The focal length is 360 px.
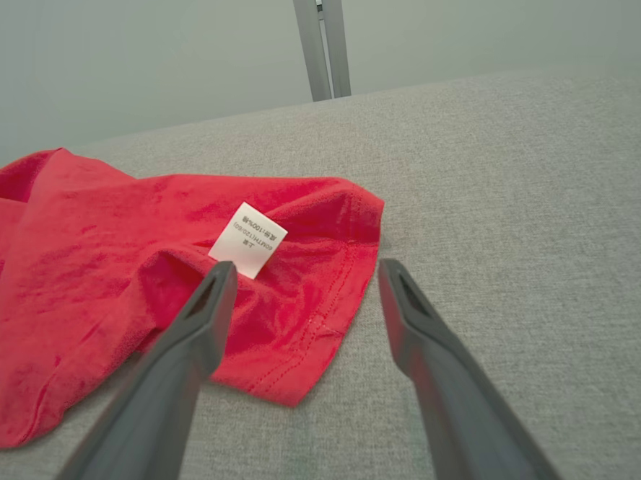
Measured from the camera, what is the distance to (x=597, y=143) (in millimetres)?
240

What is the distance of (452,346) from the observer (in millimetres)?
78

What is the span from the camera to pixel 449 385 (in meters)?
0.070

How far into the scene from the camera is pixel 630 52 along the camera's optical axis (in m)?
0.601

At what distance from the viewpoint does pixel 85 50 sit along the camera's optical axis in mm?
625

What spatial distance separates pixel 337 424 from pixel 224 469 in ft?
0.159

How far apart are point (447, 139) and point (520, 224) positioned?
99mm

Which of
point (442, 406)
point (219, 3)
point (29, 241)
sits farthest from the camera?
point (219, 3)

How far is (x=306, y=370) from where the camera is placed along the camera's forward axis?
15.3 centimetres

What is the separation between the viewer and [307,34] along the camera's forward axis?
60.7 cm

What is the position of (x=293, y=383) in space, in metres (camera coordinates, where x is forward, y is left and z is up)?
(0.147, 0.011, -0.060)

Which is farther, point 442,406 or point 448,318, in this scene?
point 448,318

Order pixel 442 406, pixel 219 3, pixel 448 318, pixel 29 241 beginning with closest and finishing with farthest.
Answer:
pixel 442 406 < pixel 448 318 < pixel 29 241 < pixel 219 3

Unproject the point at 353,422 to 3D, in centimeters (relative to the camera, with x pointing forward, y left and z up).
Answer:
(14.2, -1.3, -7.3)

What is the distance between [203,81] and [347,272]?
618 millimetres

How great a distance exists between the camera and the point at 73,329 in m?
0.169

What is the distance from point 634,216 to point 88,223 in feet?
0.975

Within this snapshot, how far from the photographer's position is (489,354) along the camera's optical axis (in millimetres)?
152

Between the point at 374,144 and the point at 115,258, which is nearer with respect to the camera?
the point at 115,258

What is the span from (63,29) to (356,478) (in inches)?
32.24

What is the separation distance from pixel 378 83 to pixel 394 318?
65.1cm

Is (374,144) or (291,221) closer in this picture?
(291,221)

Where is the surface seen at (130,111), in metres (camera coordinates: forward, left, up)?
(0.704, 0.391, 0.266)
